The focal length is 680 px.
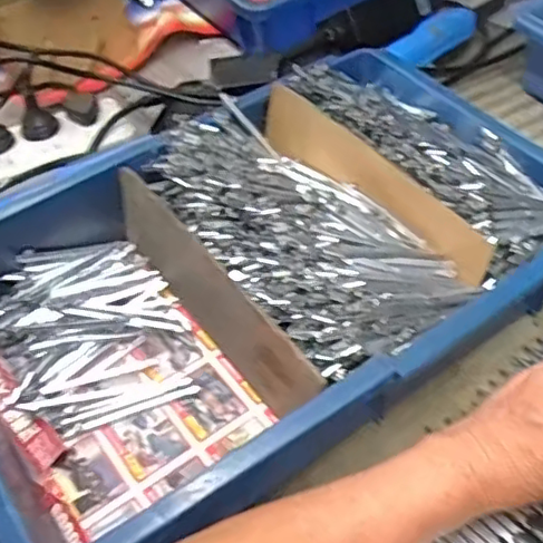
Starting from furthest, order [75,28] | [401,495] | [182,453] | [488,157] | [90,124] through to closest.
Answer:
[75,28], [90,124], [488,157], [182,453], [401,495]

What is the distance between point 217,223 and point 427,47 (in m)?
0.31

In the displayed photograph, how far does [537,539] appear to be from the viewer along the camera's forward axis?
35.5 centimetres

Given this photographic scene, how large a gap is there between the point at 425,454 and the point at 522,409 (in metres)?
0.06

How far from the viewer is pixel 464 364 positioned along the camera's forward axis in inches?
18.19

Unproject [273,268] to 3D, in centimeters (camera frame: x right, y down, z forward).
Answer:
(0.3, -0.1, 45.4)

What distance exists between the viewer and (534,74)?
0.62 metres

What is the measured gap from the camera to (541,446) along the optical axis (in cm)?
32.8

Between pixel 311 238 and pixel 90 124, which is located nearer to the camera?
pixel 311 238

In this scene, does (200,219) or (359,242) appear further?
(200,219)

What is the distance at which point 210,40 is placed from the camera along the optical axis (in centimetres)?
79.6

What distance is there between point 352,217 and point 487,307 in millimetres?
107

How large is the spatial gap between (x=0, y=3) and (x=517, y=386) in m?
0.59

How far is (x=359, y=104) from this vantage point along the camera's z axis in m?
0.52

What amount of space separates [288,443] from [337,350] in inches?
2.74

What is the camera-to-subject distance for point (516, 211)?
447 millimetres

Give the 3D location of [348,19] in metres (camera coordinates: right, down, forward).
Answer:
(0.078, -0.245, 0.690)

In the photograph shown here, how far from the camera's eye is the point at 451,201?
459 mm

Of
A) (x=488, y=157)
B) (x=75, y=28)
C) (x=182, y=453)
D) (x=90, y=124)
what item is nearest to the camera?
(x=182, y=453)

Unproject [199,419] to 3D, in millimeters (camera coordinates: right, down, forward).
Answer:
(-47, 100, 451)

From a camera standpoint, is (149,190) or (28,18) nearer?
(149,190)

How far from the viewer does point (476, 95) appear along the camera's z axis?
2.149 ft

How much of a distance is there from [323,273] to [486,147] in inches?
6.51
